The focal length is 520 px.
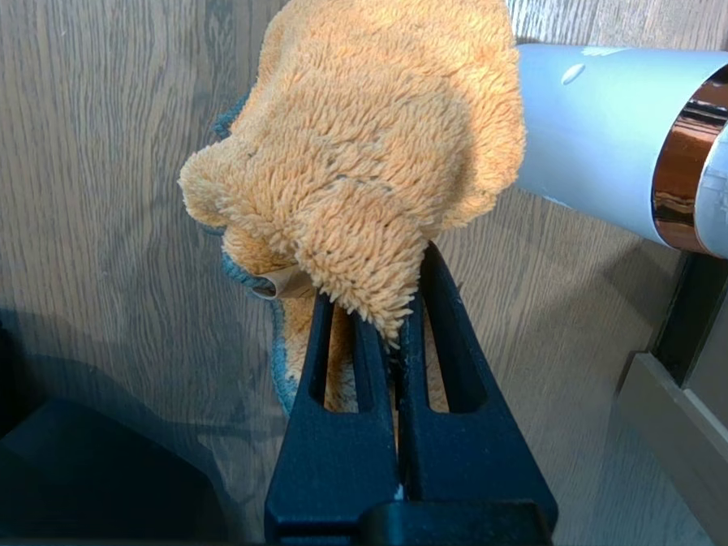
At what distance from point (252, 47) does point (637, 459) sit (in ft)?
1.678

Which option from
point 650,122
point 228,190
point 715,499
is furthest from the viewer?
point 715,499

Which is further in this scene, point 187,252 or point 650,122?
point 187,252

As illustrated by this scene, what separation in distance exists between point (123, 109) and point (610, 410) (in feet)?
1.615

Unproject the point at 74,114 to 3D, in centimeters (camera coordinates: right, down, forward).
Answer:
(-21.6, -11.8, 37.6)

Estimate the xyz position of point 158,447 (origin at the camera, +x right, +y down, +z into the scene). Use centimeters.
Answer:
(-19.6, 16.5, 48.7)

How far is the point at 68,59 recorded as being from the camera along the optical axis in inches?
14.15

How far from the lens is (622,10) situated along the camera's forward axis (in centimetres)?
35.1

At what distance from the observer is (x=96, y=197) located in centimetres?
40.2

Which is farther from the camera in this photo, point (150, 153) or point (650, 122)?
point (150, 153)

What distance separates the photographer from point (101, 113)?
0.375 meters

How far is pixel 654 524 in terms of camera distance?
1.834 feet

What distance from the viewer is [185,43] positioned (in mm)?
355

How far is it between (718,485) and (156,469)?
44.6 cm

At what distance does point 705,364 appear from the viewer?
40.4 cm

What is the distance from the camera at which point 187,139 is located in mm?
383

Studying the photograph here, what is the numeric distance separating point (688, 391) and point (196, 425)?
42.0cm
